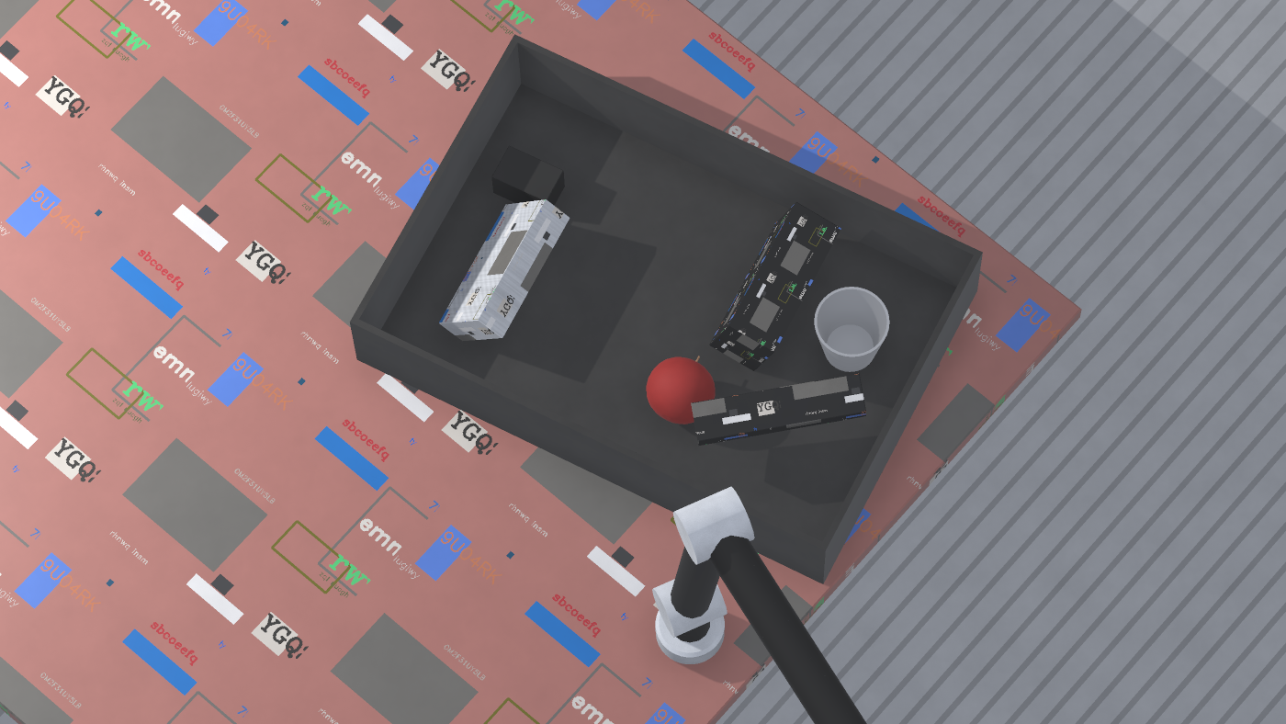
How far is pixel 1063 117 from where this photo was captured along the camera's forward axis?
6333 millimetres

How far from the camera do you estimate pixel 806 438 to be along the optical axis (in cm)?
550.4

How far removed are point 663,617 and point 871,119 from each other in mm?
1203

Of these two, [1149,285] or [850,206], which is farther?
[1149,285]

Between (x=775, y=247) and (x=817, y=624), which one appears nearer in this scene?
(x=775, y=247)

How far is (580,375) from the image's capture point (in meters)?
5.535

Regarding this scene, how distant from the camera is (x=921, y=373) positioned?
5429 mm

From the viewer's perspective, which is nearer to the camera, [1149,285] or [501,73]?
[501,73]

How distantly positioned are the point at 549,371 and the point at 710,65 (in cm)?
42.8

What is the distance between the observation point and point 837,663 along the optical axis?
6.072 metres

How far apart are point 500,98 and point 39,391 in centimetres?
63.1

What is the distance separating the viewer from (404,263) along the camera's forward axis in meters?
5.522

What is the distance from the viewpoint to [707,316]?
5.559 meters

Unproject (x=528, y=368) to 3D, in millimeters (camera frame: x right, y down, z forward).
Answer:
(-132, 8, 5539)

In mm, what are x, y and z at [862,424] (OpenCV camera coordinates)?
(252, 72, 5509)

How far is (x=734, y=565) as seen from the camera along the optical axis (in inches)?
191.84

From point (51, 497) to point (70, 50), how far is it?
558 mm
